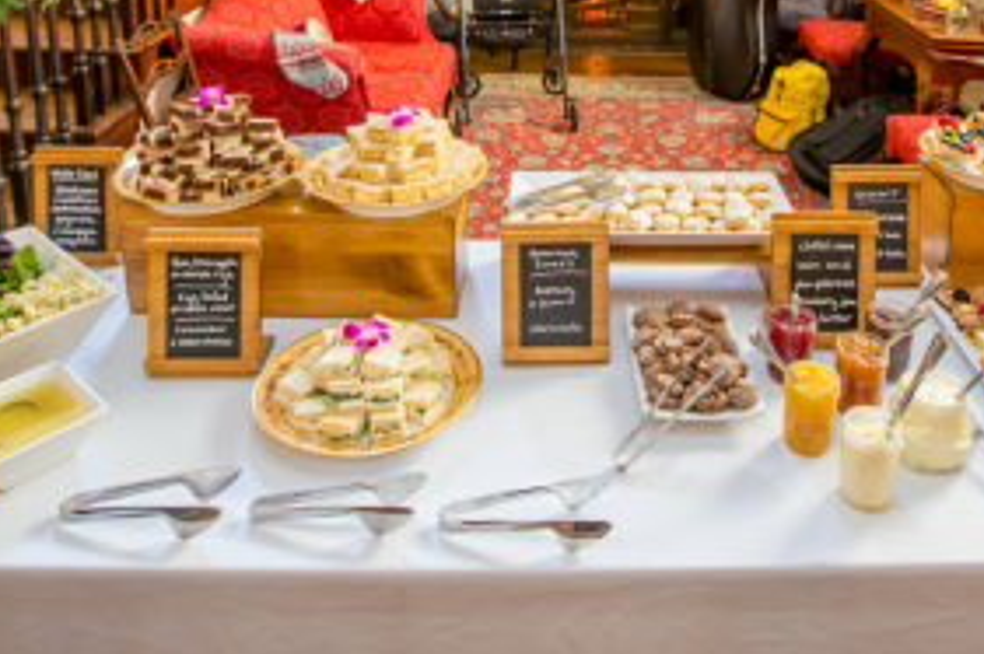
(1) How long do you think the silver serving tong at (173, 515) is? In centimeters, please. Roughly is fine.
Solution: 21
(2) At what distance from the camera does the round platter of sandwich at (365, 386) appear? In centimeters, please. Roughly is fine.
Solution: 168
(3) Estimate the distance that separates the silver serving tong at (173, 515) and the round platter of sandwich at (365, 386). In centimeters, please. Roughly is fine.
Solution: 29
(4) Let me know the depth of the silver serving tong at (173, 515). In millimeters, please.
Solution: 1517
